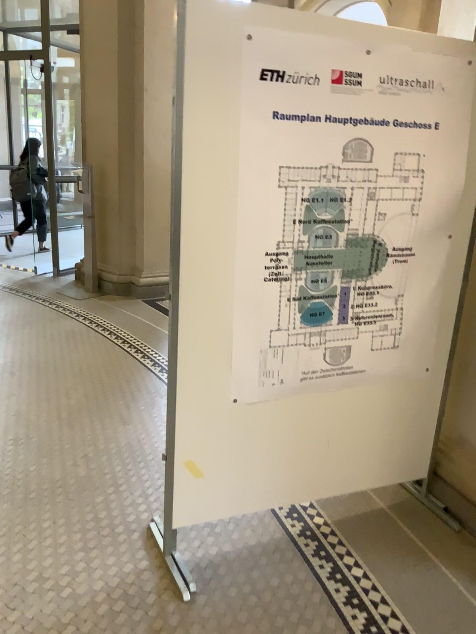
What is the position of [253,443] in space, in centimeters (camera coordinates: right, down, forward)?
(5, 49, 203)

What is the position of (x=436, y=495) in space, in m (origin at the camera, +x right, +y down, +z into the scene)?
(0.91, 0.83, 2.44)

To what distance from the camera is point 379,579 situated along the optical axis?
1.99 m

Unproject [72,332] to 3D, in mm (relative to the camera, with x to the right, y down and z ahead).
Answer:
(-1422, 143, 4484)

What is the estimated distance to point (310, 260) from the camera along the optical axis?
6.18ft

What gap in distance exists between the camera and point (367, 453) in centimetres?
227

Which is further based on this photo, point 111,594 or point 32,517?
point 32,517

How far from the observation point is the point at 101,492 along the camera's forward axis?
2393mm

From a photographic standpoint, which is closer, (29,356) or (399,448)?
(399,448)

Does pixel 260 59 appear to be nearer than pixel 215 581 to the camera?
Yes

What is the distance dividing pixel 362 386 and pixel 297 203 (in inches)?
31.9

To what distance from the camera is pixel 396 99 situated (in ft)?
5.97

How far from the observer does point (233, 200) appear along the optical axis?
67.8 inches

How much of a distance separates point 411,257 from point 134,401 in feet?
6.57

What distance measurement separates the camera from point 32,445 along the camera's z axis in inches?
108

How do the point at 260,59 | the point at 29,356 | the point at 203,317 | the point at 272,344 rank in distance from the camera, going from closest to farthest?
the point at 260,59 < the point at 203,317 < the point at 272,344 < the point at 29,356

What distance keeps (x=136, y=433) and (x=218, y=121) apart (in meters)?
1.88

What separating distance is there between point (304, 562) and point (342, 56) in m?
1.84

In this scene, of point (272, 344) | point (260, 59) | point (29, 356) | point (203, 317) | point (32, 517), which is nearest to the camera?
point (260, 59)

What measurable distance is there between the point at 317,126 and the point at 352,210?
1.05 ft

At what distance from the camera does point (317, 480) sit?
2.21 metres

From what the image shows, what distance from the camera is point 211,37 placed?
154 centimetres

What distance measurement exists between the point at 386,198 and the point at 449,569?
1.46 meters
